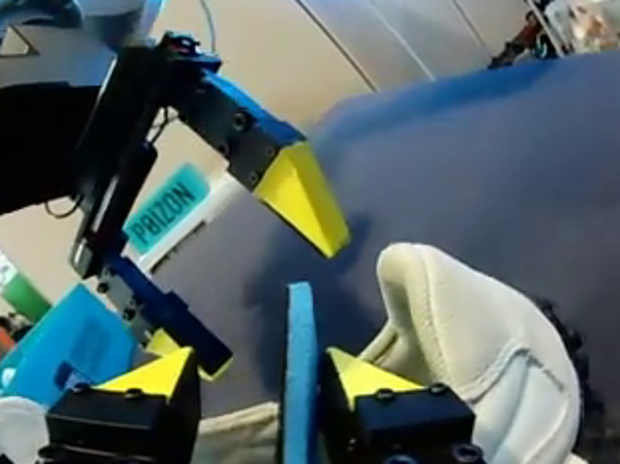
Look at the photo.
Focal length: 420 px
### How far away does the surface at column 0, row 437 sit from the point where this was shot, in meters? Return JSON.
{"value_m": 0.109}

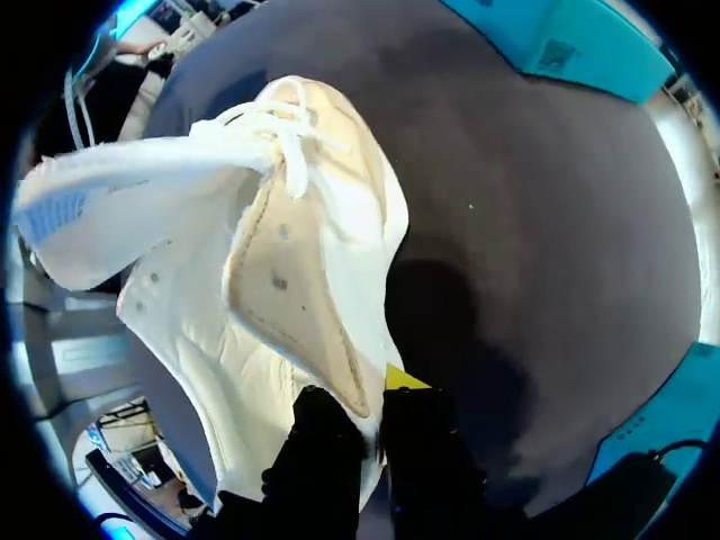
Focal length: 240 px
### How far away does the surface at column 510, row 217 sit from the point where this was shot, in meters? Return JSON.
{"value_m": 0.147}

